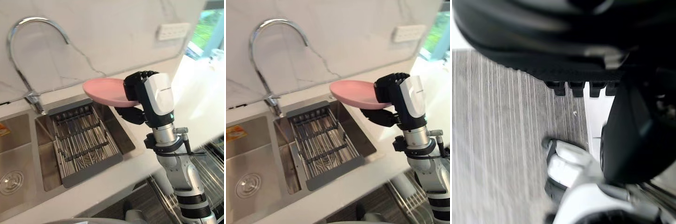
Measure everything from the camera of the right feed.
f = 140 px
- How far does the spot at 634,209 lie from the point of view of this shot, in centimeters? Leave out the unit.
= 9.3
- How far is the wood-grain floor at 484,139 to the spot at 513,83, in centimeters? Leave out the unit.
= 25.7
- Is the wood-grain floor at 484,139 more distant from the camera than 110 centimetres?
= No
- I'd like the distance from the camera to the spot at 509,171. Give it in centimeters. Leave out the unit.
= 59.1
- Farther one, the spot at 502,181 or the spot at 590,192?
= spot at 502,181
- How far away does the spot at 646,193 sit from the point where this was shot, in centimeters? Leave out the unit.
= 11.9
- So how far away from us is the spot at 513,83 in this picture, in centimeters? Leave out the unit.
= 64.2
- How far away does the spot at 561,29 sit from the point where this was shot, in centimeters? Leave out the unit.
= 4.3
